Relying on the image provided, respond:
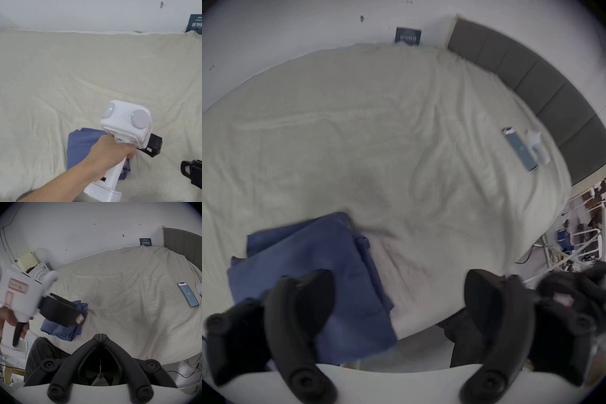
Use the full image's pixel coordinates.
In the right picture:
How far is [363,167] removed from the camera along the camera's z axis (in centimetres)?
24.5

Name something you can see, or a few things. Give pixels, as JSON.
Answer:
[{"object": "shirt", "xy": [316, 254]}]

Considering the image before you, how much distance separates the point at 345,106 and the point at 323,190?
0.690 feet

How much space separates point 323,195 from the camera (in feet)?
0.674

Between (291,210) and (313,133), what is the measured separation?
0.151m

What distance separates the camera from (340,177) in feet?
0.738

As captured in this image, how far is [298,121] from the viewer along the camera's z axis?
22.5 centimetres

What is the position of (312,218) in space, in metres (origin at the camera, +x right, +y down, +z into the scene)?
(-0.131, 0.023, 0.189)

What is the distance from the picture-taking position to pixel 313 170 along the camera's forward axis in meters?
0.211

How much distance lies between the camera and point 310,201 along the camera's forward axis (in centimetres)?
19.5

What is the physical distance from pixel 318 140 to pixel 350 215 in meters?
0.155

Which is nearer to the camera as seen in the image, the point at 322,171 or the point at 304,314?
the point at 304,314

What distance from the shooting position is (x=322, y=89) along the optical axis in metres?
0.275

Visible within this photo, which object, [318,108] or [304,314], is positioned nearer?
[304,314]

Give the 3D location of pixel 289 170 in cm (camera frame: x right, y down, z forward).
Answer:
(-18.8, -5.3, 19.4)

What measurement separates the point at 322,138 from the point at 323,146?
2.0cm

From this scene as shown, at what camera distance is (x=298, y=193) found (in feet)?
0.624

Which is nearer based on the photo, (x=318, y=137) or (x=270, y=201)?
(x=270, y=201)
